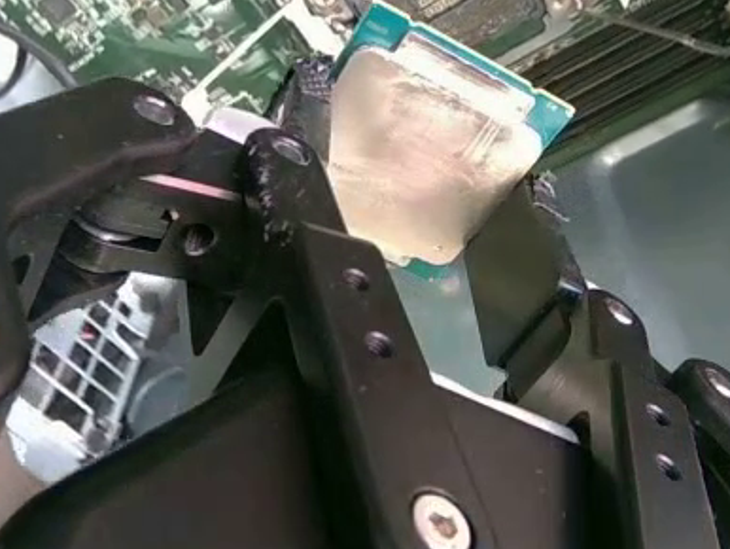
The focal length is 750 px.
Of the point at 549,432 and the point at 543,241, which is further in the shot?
the point at 543,241

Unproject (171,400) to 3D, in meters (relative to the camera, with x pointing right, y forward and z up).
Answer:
(-0.092, 0.365, -0.060)

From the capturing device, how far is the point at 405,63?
0.13m

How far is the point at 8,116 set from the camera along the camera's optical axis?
0.09 metres

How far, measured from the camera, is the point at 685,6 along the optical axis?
0.26 metres

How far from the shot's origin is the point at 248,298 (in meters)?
0.10

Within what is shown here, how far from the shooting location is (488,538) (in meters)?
0.07

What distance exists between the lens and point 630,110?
11.35 inches

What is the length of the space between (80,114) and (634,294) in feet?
0.65

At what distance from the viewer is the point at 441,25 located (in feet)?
0.87

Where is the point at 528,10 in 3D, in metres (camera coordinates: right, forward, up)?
(0.059, 0.262, 0.095)

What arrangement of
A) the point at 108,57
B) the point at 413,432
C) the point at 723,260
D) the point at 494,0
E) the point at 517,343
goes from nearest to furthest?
the point at 413,432 < the point at 517,343 < the point at 723,260 < the point at 494,0 < the point at 108,57

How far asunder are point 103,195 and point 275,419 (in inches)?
1.65

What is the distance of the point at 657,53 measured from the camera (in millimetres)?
273

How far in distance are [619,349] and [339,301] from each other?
5.0cm

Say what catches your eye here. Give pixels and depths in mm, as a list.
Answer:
- cpu (428, 163): 147 mm

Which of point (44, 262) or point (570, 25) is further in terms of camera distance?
point (570, 25)
